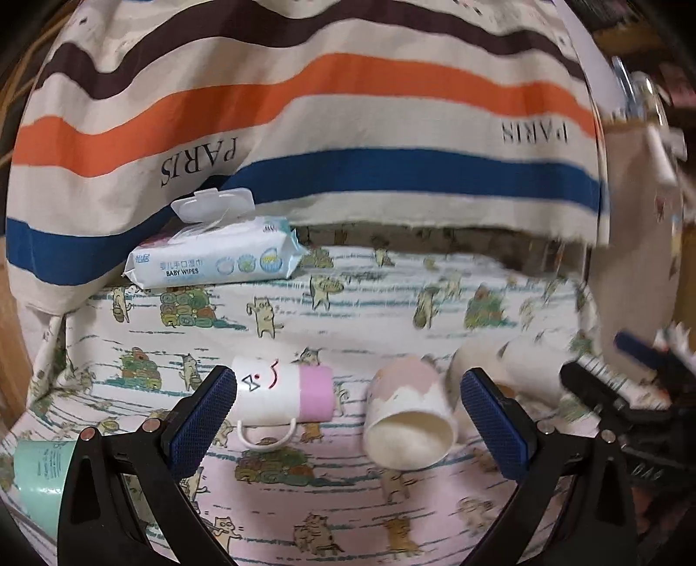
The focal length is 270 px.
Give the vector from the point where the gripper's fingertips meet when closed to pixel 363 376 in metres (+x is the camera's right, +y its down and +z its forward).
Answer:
(0.022, 0.077, 0.205)

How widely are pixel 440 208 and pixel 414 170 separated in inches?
2.51

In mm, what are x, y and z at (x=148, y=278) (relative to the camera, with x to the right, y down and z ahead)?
(-224, -13, 241)

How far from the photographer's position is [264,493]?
17.5 centimetres

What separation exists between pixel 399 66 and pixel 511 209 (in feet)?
0.905

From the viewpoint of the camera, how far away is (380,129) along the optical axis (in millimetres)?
310

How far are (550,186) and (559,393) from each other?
11.55 inches

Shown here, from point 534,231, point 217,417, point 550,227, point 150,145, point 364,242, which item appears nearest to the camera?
point 217,417

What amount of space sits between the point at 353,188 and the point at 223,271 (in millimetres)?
204

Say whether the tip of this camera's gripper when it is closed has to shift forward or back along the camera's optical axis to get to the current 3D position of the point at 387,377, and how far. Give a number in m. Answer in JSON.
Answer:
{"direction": "forward", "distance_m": 0.116}

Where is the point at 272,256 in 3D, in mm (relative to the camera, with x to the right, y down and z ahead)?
(-78, -36, 275)

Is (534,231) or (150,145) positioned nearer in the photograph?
(150,145)

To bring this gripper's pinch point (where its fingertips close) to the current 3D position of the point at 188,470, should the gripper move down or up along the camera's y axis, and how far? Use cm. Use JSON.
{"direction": "down", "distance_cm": 2.2}

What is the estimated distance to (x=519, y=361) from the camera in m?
0.308

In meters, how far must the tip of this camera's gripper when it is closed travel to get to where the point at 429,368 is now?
0.158

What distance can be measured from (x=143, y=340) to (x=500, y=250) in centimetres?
65.9

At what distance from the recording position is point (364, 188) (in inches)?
13.65

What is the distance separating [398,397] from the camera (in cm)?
21.0

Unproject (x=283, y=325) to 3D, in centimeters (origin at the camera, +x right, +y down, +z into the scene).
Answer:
(-7.2, 3.9, 29.9)

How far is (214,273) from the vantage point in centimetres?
26.2

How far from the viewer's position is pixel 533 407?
277mm

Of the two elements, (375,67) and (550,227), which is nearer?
(375,67)

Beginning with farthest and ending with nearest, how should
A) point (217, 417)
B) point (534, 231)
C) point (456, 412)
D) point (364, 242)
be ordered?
point (364, 242)
point (534, 231)
point (456, 412)
point (217, 417)

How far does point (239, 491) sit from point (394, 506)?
0.444 feet

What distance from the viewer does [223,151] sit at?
0.932ft

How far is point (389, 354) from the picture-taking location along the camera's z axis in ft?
1.084
